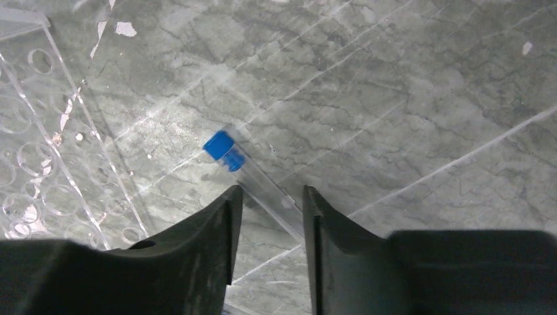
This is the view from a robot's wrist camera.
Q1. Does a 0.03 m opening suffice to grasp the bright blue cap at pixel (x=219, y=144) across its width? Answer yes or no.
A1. yes

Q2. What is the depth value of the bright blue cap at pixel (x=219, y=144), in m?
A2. 0.140 m

